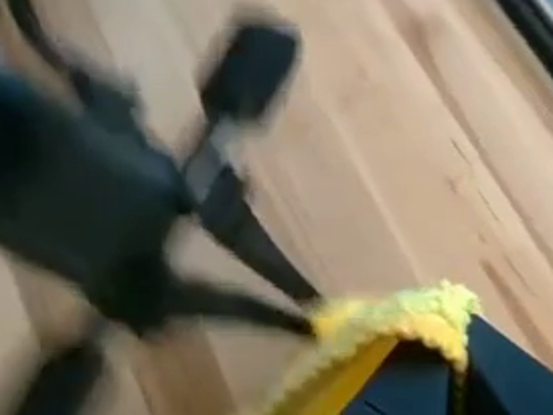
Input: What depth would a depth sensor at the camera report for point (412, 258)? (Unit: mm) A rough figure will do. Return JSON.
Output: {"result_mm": 431}
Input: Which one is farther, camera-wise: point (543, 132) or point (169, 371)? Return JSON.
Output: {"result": "point (543, 132)"}
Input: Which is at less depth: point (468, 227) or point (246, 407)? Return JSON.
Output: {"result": "point (246, 407)"}
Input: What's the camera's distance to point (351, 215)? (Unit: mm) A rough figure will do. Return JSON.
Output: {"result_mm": 448}
